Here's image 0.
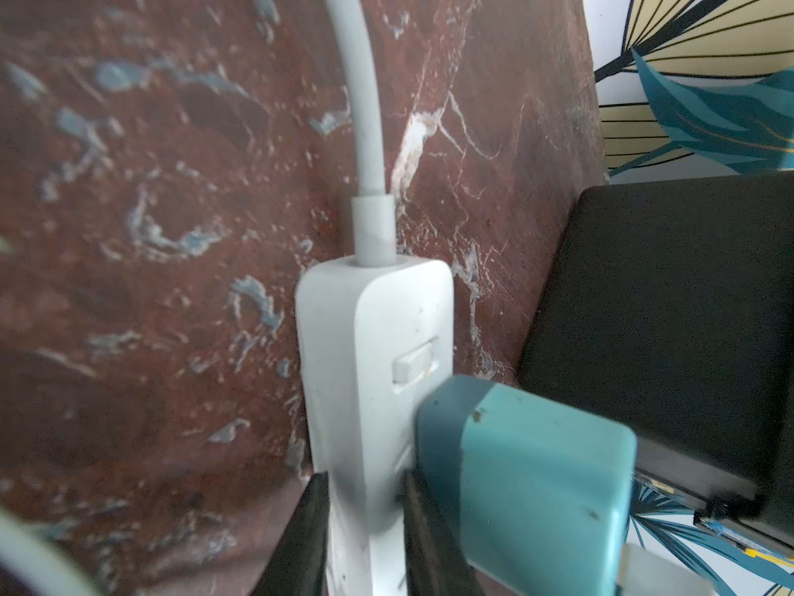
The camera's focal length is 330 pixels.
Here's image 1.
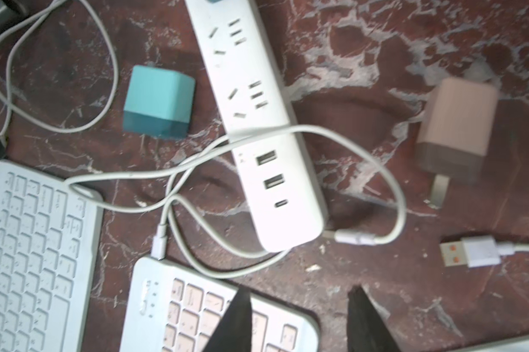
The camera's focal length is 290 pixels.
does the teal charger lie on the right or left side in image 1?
left
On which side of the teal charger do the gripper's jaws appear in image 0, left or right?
left
